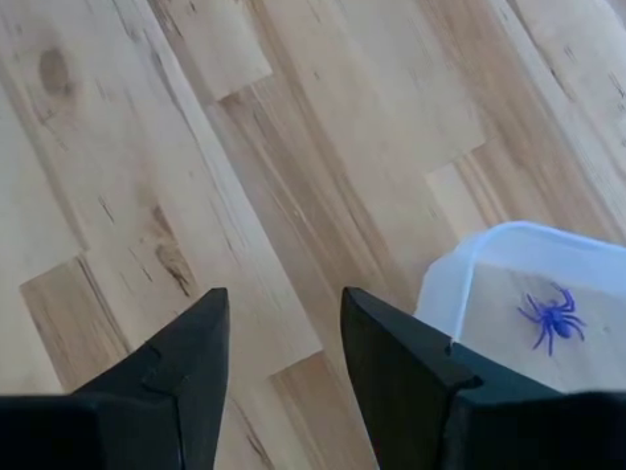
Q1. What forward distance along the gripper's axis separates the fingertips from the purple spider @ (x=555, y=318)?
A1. 9.0 cm

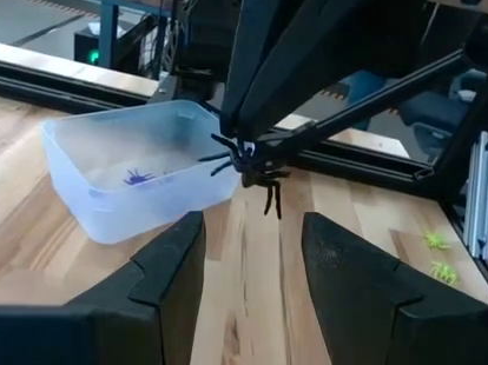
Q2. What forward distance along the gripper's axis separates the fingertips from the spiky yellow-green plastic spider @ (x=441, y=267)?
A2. 24.9 cm

